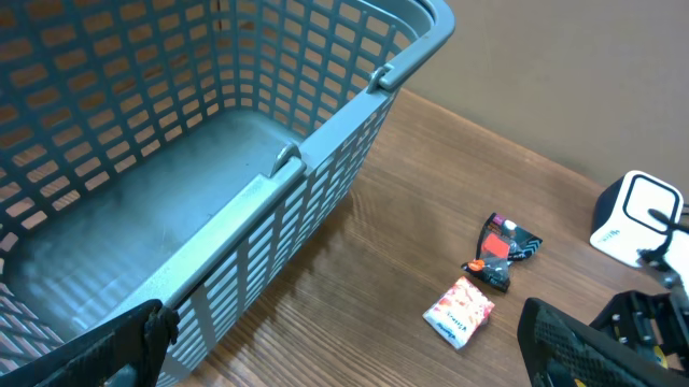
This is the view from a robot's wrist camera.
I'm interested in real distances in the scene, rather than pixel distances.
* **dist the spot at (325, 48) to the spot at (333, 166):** 8.0 inches.
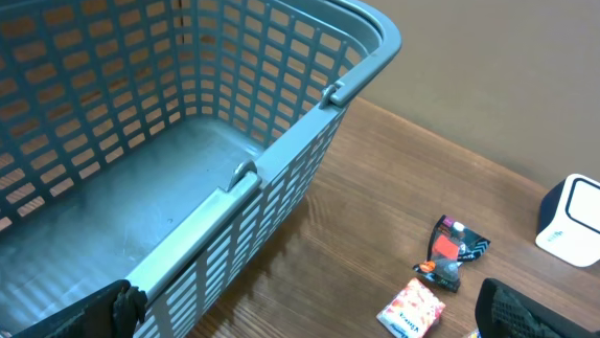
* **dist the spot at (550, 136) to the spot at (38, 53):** 30.1 inches.
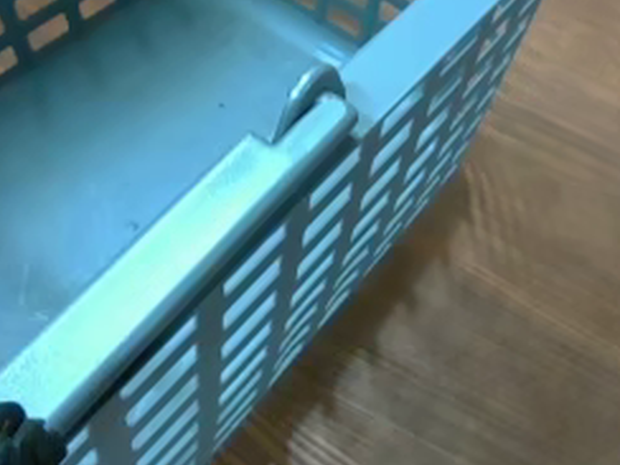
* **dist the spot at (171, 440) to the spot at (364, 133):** 5.7 inches.
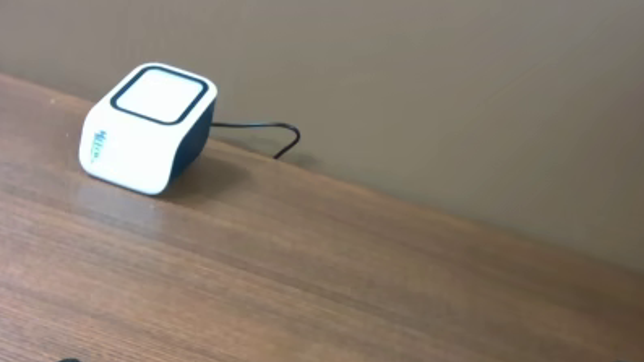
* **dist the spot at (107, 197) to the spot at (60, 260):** 3.9 inches.
